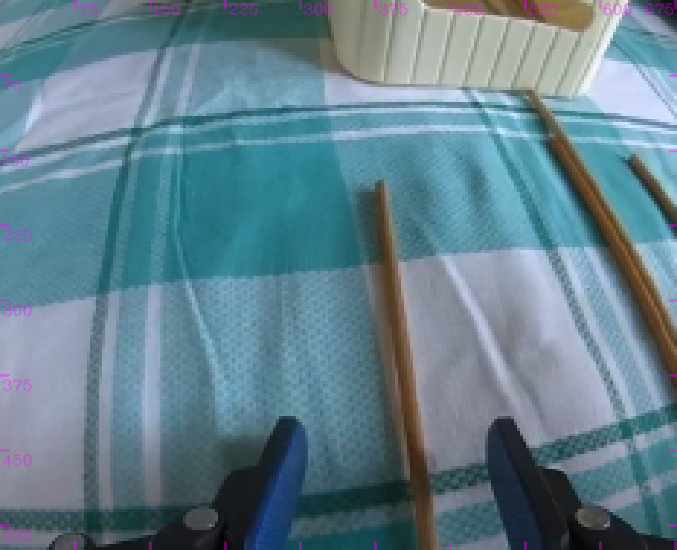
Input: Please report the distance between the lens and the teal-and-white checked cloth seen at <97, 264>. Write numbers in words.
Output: Sixteen centimetres
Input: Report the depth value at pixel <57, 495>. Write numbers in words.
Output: Eleven centimetres
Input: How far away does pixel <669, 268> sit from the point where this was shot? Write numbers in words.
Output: Seventeen centimetres
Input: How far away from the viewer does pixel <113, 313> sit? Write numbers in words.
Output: Fifteen centimetres
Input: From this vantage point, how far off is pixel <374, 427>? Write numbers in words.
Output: Thirteen centimetres
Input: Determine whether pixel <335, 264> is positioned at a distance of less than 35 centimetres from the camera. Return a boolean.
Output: True
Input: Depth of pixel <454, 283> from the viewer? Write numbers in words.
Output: Sixteen centimetres
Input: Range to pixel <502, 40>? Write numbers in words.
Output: Twenty-one centimetres
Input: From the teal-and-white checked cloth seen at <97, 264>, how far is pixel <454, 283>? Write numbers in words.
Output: Thirteen centimetres
